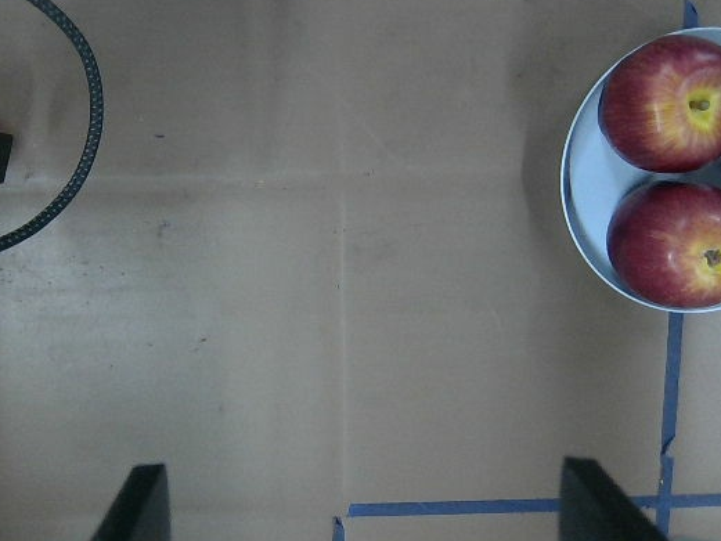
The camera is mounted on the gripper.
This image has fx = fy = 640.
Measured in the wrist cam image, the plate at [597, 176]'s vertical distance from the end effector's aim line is 7.3 cm up.
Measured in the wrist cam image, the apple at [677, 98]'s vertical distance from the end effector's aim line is 11.7 cm up.
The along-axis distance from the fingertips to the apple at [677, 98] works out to 21.4 cm.
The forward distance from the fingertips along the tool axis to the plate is 27.7 cm.
